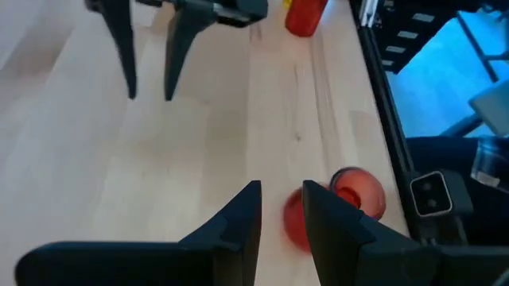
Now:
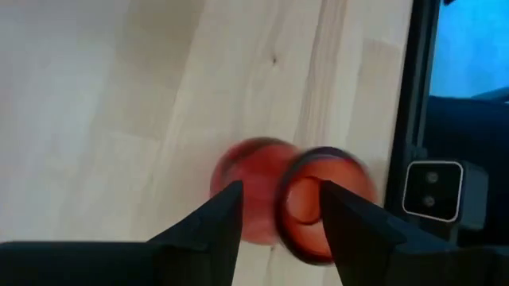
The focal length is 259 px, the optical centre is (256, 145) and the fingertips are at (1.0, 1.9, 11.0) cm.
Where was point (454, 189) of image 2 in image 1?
[443, 189]
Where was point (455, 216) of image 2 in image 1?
[451, 205]
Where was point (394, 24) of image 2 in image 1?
[364, 98]
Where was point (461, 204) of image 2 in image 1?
[451, 196]
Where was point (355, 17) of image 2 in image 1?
[338, 99]
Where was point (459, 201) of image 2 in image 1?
[449, 195]
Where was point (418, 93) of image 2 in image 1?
[399, 141]
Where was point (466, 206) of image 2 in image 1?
[455, 197]
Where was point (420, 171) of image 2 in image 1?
[418, 184]
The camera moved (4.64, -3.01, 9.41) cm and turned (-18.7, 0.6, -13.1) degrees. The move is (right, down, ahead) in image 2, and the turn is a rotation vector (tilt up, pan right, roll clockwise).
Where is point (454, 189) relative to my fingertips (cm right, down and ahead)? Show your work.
Match in image 1: (443, 189)
Lens distortion: small
Without the rotation = (443, 189) rotated by (18.7, -0.6, 13.1) degrees = (429, 144)
Shift in y = 144 - 189 = -45 px
Pixels from centre = 144 - 145 = -1 px
Depth = (focal length * move down - pixels from centre * move ahead) / shift = (259 * (-3.01) - (-1) * 9.41) / (-45) = (-779.59 - (-9.41)) / (-45) = -770.18 / (-45) = 17.1 cm
Right of the camera ~ 13.3 cm
Down from the camera ~ 2.9 cm
From the fingertips = (right, down, depth) - fingertips = (13.3, 2.9, 17.1) - (1.0, 1.9, 11.0) = (12.3, 1.0, 6.1) cm
Would the fingertips close on that exact spot? no
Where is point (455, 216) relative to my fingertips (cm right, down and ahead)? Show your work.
Match in image 1: (451, 205)
Lens distortion: small
Without the rotation = (451, 205) rotated by (18.7, -0.6, 13.1) degrees = (430, 160)
Shift in y = 160 - 216 = -56 px
Pixels from centre = 160 - 145 = 15 px
Depth = (focal length * move down - pixels from centre * move ahead) / shift = (259 * (-3.01) - 15 * 9.41) / (-56) = (-779.59 - 141.15) / (-56) = -920.74 / (-56) = 16.4 cm
Right of the camera ~ 12.8 cm
Down from the camera ~ 4.6 cm
From the fingertips = (right, down, depth) - fingertips = (12.8, 4.6, 16.4) - (1.0, 1.9, 11.0) = (11.8, 2.7, 5.4) cm
Would the fingertips close on that exact spot? no
